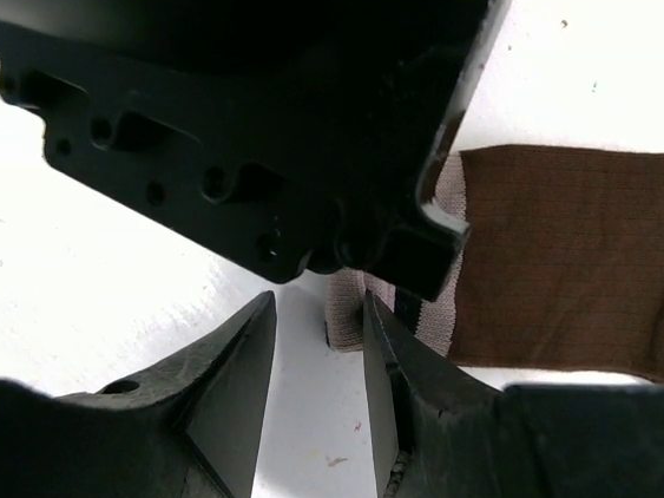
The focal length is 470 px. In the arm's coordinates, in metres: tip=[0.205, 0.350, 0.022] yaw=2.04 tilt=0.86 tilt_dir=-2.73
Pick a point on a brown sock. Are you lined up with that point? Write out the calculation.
Brown sock: at (579, 277)
Spot straight below the gripper: (317, 299)
Gap right in the picture ≈ 0.095 m
Gap up in the picture ≈ 0.006 m
Picture right, in the arm's axes = (cos(yaw), sin(yaw)) = (cos(2.04), sin(2.04)) = (-0.452, 0.892)
Picture up, in the arm's axes = (-sin(yaw), cos(yaw)) = (-0.892, -0.452)
Move = gap right × picture right + gap up × picture up = 0.095 × (-0.452, 0.892) + 0.006 × (-0.892, -0.452) = (-0.048, 0.082) m
Goal = tip + move = (0.205, 0.350) + (-0.048, 0.082) = (0.157, 0.432) m
Distance to move = √((-0.048)² + 0.082²) = 0.095 m
Lined up (within 0.02 m)? 0.095 ≥ 0.02, so no
